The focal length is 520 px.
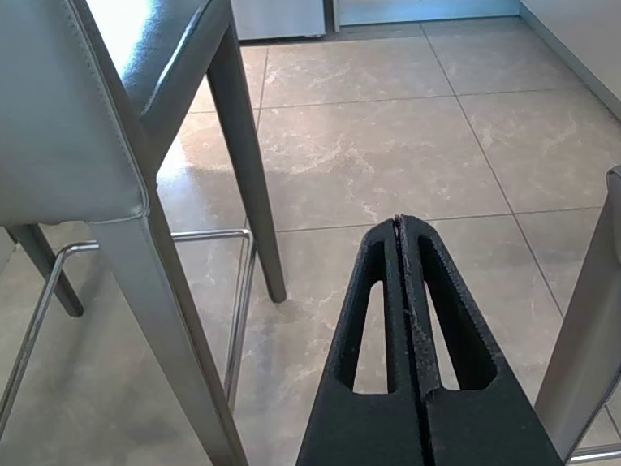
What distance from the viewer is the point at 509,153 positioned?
1310 mm

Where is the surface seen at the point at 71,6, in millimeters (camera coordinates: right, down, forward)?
(-118, -113, 274)

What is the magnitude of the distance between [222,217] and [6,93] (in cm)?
92.7

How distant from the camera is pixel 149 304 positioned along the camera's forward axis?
40.4cm

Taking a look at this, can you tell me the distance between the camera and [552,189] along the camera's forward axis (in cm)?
117.3

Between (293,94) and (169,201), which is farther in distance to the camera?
(293,94)

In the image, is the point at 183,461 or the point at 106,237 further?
the point at 183,461

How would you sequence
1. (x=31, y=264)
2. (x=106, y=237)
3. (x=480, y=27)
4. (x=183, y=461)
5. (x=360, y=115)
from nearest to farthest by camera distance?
(x=106, y=237) < (x=183, y=461) < (x=31, y=264) < (x=360, y=115) < (x=480, y=27)

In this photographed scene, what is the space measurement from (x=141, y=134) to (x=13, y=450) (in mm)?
694

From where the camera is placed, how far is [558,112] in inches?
56.61

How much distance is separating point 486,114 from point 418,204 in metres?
0.47

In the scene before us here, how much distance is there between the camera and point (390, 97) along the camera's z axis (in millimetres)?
1595

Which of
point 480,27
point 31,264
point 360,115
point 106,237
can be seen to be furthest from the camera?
point 480,27

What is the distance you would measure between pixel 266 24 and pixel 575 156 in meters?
1.22

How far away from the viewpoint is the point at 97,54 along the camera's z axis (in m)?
0.29

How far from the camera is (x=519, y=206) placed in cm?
113.9

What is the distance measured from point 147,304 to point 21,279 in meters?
0.85

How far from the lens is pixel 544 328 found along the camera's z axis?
0.88 metres

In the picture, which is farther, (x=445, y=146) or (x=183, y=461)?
(x=445, y=146)

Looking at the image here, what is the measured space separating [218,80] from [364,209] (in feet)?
1.87

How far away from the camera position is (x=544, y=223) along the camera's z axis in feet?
3.56

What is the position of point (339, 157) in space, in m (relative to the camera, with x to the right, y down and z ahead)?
(0.077, -0.195, 1.360)

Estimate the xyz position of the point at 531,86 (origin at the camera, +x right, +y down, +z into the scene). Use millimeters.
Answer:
(681, -453, 1573)
